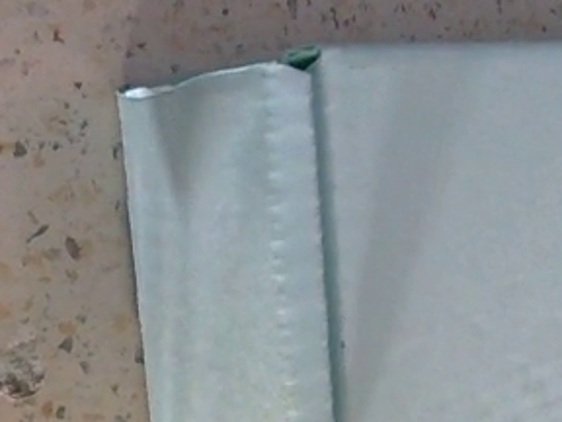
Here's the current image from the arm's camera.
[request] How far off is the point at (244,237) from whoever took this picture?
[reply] 0.094 m.
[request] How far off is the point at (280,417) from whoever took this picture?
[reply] 0.094 m.
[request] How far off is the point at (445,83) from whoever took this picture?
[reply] 0.107 m.
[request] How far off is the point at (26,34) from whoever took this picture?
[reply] 0.108 m.
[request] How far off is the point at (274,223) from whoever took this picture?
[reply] 0.090 m.
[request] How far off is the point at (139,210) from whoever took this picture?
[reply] 0.117 m.
